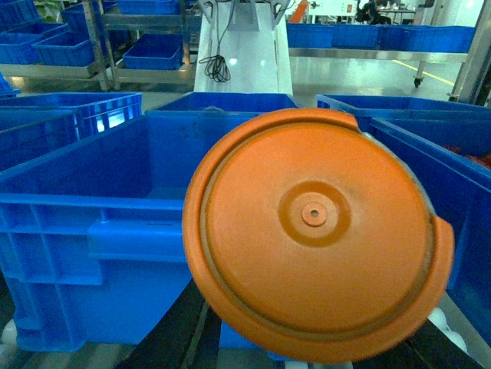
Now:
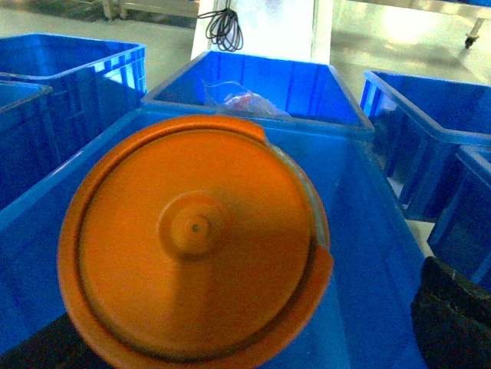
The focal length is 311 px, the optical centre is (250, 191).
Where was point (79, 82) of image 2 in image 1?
[96, 113]
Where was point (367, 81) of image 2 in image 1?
[318, 100]
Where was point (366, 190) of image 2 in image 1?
hidden
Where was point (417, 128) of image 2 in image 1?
hidden
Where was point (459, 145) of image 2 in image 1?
[371, 117]
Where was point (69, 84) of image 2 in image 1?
[89, 113]
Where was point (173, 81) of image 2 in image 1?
[167, 104]
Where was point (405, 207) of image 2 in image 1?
hidden
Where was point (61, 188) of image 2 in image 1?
[102, 142]
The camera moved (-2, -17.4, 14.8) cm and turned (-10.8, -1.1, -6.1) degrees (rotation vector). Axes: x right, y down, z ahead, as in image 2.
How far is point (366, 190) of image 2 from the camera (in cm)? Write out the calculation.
In image 1: hidden, so can't triangulate
Estimated depth ≈ 35.6 cm
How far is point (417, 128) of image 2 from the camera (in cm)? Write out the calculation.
In image 1: hidden, so can't triangulate
Estimated depth ≈ 53.4 cm
